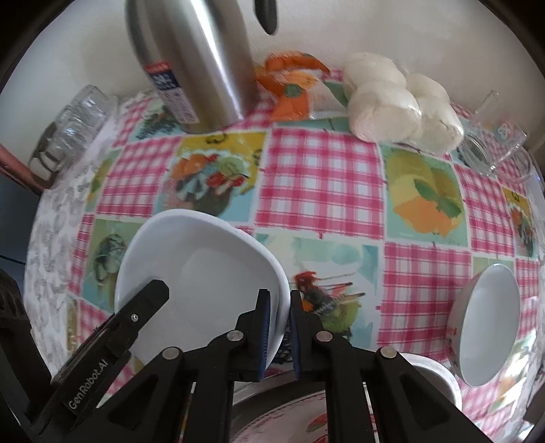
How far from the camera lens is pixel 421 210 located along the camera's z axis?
0.178 meters

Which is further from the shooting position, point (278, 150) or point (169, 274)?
point (278, 150)

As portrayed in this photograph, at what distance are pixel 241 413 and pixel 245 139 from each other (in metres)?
0.257

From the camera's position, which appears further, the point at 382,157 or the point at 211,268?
the point at 382,157

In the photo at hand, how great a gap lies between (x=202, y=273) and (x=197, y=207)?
0.264ft

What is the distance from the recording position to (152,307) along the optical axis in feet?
0.389

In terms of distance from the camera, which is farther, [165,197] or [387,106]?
[165,197]

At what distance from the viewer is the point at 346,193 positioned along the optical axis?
7.50 inches

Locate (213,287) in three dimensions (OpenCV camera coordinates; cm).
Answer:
(-4.8, 3.6, 15.2)

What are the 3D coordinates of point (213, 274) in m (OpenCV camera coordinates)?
(-0.048, 0.026, 0.154)

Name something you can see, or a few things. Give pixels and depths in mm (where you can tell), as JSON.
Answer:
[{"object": "checked pink oilcloth desk", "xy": [324, 177], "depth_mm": 196}, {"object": "steel thermos jug", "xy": [198, 58]}, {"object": "patterned plate", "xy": [290, 423]}]

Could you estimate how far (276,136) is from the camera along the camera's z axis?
21.7cm

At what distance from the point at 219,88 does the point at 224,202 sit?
13.0 centimetres

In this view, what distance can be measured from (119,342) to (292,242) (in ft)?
0.500

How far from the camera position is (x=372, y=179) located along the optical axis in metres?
0.191

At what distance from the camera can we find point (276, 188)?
19.9cm

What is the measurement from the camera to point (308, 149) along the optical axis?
0.677 feet

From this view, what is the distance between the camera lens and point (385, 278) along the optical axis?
0.168 m
